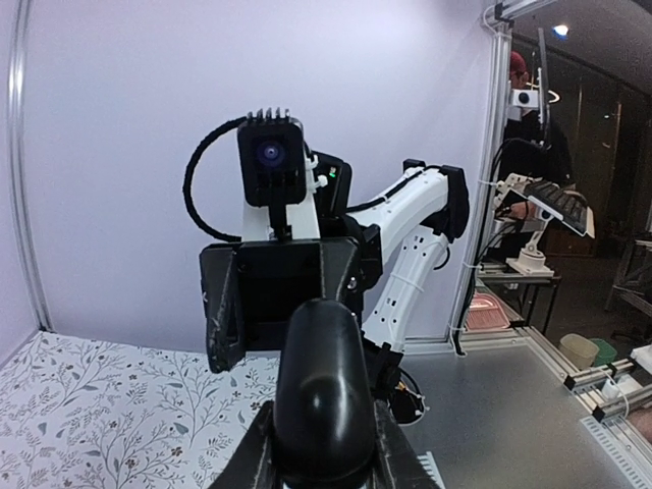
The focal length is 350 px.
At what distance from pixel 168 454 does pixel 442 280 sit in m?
0.630

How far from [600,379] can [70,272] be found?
4.071 feet

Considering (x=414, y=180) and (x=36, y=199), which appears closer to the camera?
(x=414, y=180)

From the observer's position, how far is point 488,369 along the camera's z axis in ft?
2.189

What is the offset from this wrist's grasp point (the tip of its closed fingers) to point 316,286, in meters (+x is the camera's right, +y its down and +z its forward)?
(-0.004, -0.024, 0.112)

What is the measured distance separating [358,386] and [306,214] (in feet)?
0.521

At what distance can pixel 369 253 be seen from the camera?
0.339 metres

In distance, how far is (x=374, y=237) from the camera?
1.141 feet

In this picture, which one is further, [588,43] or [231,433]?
[588,43]

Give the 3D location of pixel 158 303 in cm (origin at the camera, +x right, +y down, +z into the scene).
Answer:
(-36.0, 13.9, 69.5)

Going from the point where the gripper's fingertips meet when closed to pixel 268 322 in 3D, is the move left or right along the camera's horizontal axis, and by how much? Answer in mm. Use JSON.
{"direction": "left", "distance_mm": 33}

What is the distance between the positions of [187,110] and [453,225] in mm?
507

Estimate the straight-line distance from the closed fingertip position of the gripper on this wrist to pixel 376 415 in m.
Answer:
0.022

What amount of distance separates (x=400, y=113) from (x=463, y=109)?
133mm

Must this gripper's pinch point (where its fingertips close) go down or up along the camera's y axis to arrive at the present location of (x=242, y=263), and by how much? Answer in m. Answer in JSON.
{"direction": "up", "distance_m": 0.038}

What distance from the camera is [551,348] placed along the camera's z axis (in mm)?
728

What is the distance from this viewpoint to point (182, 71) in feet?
1.844

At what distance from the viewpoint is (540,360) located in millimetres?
687

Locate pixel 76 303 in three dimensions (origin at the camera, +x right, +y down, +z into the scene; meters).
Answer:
(-0.590, 0.152, 0.682)

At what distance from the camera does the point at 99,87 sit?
1.805 ft

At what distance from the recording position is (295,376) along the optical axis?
76 mm

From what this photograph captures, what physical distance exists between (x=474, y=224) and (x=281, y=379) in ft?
2.262

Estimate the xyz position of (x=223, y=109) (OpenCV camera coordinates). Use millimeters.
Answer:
(-182, -239, 592)

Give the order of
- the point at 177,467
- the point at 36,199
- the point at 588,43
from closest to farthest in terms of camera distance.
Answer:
the point at 177,467, the point at 36,199, the point at 588,43

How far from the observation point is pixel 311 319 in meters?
0.097

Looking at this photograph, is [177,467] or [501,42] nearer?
[177,467]

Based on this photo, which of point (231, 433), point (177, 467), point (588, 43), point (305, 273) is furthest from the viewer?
point (588, 43)
